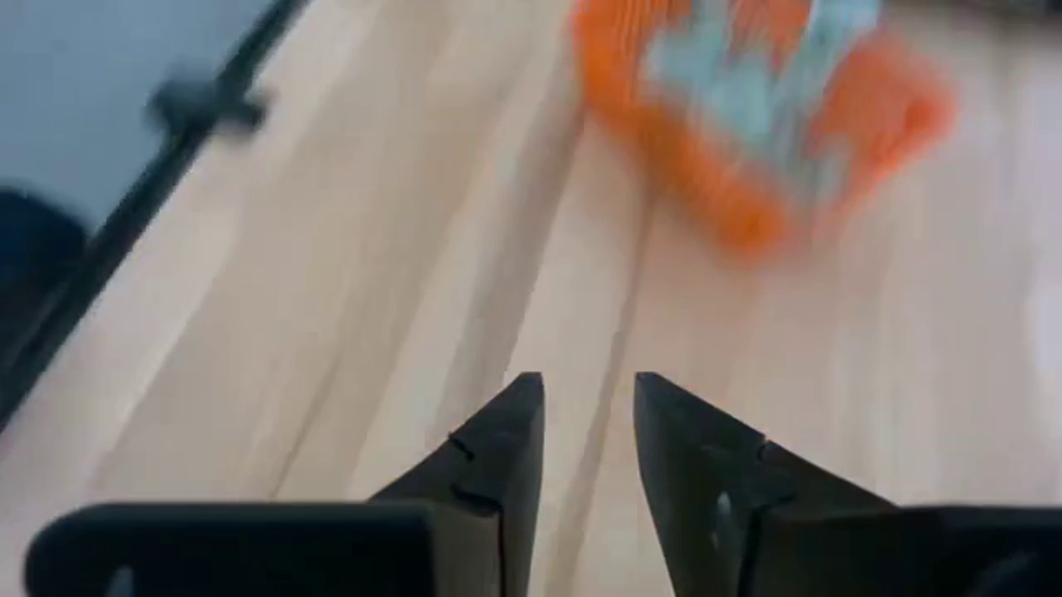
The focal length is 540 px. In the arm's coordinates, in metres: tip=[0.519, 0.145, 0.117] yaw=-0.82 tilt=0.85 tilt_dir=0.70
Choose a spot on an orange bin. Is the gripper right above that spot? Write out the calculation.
Orange bin: at (886, 108)
Spot straight below the gripper: (546, 485)
Offset right in the picture ≈ 0.157 m
Offset up in the picture ≈ 0.163 m
Picture right, in the arm's axes = (cos(yaw), sin(yaw)) = (cos(-0.82), sin(-0.82)) = (0.682, -0.731)
Picture up, in the arm's axes = (-sin(yaw), cos(yaw)) = (0.731, 0.682)
Move = offset right × picture right + offset up × picture up = 0.157 × (0.682, -0.731) + 0.163 × (0.731, 0.682) = (0.226, -0.004) m
Target = tip + move = (0.519, 0.145) + (0.226, -0.004) = (0.745, 0.141) m
Distance to move = √(0.226² + (-0.004)²) = 0.226 m
Lined up (within 0.02 m)? 0.226 ≥ 0.02, so no
